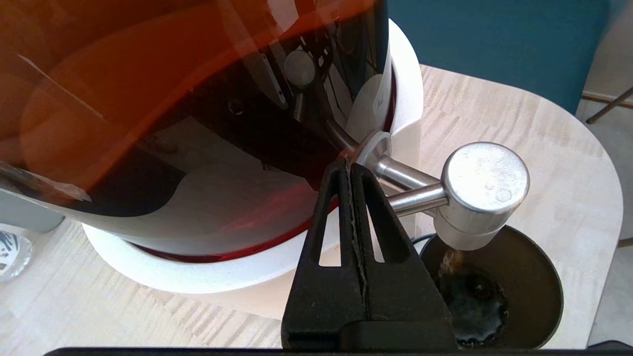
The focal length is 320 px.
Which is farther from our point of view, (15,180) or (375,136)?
(375,136)

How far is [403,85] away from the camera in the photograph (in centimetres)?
16.1

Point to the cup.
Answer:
(524,307)

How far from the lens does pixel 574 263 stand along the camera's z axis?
0.31 metres

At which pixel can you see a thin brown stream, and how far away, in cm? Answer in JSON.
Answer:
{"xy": [452, 259], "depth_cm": 20.3}

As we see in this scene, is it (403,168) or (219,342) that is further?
(219,342)

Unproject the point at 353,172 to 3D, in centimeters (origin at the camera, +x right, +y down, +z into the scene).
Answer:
(1.3, -0.4, 11.5)

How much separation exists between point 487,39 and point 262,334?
89.1cm

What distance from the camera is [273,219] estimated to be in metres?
0.13

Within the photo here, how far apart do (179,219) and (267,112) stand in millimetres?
53

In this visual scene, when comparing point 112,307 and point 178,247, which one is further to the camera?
point 112,307

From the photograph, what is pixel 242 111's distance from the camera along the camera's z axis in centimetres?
9.8

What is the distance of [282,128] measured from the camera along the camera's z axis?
108mm

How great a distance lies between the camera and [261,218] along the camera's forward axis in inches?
5.03

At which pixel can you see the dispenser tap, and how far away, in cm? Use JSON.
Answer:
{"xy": [482, 193], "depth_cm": 9.8}

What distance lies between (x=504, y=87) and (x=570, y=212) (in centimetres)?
18.2

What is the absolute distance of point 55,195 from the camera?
104 millimetres

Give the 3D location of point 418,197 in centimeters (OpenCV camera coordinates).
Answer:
(3.5, 0.5, 11.0)

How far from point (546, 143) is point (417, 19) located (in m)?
0.71

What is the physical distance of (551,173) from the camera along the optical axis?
0.36 meters
